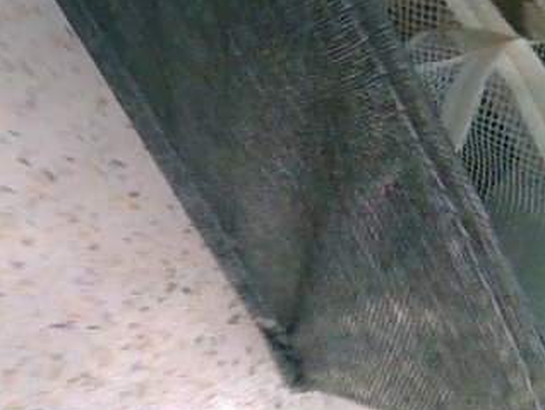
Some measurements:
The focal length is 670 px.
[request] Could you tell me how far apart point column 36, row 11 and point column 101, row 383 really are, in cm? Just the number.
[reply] 11.2
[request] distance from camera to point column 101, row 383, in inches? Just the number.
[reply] 7.6
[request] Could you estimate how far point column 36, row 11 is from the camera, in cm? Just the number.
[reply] 18.8
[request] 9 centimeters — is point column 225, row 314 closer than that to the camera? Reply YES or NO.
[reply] NO.
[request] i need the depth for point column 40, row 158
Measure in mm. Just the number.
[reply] 186
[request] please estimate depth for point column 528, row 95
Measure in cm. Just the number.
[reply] 18.6
